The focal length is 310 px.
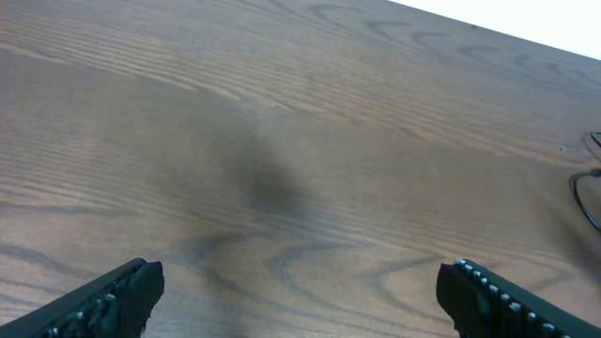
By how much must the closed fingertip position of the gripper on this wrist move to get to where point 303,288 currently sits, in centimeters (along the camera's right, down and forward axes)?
(0.2, 9.3, 22.8)

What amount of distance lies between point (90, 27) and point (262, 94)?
258 millimetres

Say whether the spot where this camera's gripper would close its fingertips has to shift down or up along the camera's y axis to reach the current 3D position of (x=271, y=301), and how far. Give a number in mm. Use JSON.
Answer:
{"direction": "down", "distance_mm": 101}

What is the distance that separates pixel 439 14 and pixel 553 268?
52.6 cm

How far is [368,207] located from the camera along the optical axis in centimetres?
38.8

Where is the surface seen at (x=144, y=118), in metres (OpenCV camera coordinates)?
(-0.196, -0.063, 0.375)

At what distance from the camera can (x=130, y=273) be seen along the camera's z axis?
8.1 centimetres

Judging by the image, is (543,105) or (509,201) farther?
(543,105)

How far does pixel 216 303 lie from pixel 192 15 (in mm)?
428

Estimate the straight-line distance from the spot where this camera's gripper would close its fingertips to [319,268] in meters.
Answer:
0.255

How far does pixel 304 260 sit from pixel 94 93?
329 millimetres

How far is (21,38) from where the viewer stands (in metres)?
0.390

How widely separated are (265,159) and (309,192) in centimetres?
6.9

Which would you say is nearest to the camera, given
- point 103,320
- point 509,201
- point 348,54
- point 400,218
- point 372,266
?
point 103,320

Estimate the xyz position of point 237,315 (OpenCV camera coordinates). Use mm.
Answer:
(-64, 144, 297)

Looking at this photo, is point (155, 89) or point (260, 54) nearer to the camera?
point (155, 89)

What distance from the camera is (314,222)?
1.186 ft

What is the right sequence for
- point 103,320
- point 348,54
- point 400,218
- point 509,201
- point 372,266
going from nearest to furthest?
point 103,320, point 372,266, point 400,218, point 509,201, point 348,54

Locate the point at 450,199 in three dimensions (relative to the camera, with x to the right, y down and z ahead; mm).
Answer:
(205, 42, 422)

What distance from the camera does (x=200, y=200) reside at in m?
0.343

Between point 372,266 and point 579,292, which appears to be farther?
point 579,292

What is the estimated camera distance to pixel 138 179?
338 millimetres

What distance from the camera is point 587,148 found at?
546 mm

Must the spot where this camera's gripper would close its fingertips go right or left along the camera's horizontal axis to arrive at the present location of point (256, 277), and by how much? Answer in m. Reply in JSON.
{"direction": "left", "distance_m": 0.047}

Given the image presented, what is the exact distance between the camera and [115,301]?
0.075 metres

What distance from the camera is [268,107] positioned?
1.399ft

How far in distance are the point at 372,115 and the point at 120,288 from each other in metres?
0.430
